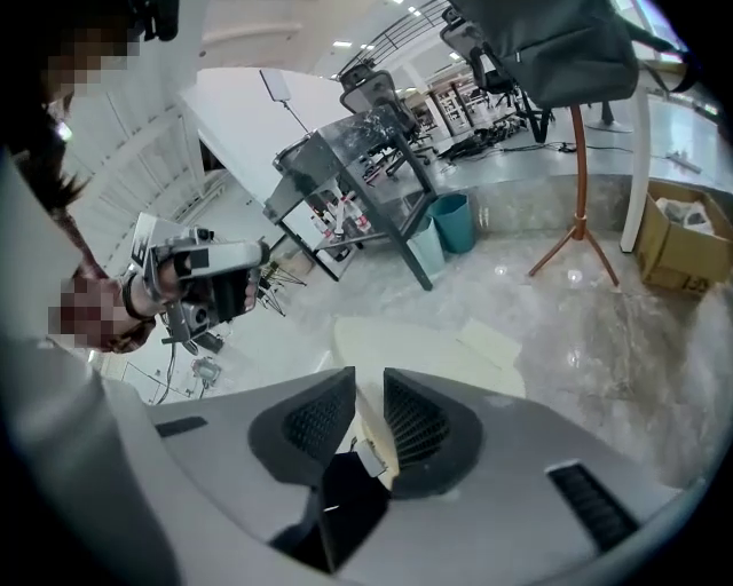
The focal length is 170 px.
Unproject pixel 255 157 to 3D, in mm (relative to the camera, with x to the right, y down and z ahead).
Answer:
(-1204, -1383, 1388)

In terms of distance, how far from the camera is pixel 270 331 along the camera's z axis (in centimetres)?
187.9

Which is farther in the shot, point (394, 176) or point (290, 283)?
point (290, 283)

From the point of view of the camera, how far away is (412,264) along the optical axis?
810 mm

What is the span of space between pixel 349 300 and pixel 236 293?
3.762ft

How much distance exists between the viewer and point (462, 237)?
853 millimetres

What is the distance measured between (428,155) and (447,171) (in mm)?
870

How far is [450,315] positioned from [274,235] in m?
5.83

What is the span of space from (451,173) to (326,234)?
3.330ft

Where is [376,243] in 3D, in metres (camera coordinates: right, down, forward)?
(0.070, -0.429, 1.659)

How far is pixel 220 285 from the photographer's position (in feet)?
0.59

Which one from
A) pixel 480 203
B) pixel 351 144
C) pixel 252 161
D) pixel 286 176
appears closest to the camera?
pixel 351 144

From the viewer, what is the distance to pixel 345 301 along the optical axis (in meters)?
1.35

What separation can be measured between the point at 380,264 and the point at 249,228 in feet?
17.03

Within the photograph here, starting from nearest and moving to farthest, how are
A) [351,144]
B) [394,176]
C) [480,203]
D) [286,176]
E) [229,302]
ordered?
[229,302], [351,144], [286,176], [480,203], [394,176]

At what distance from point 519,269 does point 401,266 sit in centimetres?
73.3

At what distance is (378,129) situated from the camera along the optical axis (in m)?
0.58

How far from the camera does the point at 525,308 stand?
0.56 m

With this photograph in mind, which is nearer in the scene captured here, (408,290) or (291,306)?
(408,290)

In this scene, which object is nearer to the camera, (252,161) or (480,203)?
(480,203)

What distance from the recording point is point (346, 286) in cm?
148.8

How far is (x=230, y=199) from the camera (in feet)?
13.30

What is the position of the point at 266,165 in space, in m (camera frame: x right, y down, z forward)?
(-1.110, -1.316, 1.479)
